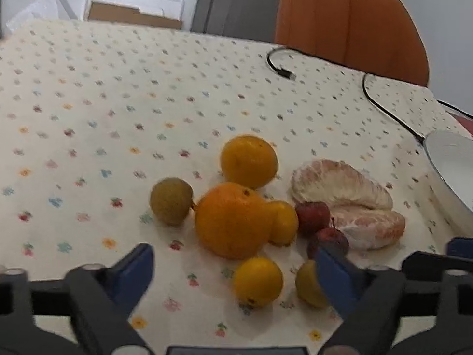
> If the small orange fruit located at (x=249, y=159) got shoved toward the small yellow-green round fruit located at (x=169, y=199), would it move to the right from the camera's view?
No.
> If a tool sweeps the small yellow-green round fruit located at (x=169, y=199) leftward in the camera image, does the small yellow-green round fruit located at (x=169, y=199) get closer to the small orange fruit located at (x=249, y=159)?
No.
